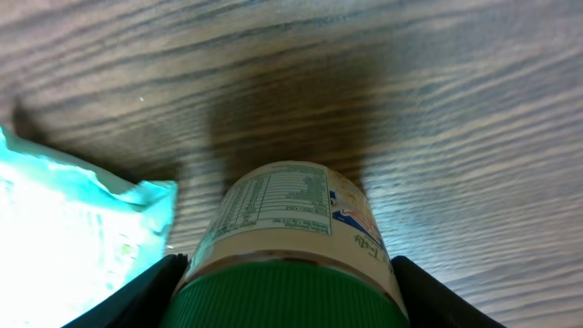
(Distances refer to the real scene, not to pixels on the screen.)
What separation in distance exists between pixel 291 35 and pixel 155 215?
83 mm

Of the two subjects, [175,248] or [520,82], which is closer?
[520,82]

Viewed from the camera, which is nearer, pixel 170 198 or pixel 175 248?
pixel 170 198

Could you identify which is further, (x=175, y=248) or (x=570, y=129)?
(x=175, y=248)

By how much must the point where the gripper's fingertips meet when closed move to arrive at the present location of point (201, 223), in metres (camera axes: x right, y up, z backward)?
(-0.040, 0.007, -0.042)

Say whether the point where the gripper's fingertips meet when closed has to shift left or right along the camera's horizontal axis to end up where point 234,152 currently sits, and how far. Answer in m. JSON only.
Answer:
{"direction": "left", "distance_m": 0.022}

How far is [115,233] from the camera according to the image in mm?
112

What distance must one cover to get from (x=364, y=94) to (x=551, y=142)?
0.073m

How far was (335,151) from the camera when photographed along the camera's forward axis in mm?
118

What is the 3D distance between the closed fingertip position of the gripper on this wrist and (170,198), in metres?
0.054

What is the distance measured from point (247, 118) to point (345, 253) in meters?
0.067

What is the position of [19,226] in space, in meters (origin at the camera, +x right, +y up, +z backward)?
(-0.105, -0.025, -0.114)

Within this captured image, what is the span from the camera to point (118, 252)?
0.378 ft

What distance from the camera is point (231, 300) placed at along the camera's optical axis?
58 mm

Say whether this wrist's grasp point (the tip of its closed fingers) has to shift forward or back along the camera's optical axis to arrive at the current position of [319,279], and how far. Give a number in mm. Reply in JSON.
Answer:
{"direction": "back", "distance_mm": 34}

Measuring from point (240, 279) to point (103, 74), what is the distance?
0.100 metres

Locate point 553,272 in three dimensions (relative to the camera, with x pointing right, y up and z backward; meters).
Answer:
(0.120, -0.050, -0.133)

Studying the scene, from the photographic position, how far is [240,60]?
108mm

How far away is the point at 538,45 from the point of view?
0.098 metres

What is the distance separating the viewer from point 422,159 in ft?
0.384

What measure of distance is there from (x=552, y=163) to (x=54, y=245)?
198 mm

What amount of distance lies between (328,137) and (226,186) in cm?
4.9

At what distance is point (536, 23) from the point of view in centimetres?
9.6

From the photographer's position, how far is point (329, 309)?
56 mm

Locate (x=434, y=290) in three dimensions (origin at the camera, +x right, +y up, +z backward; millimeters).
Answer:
(34, -30, -69)
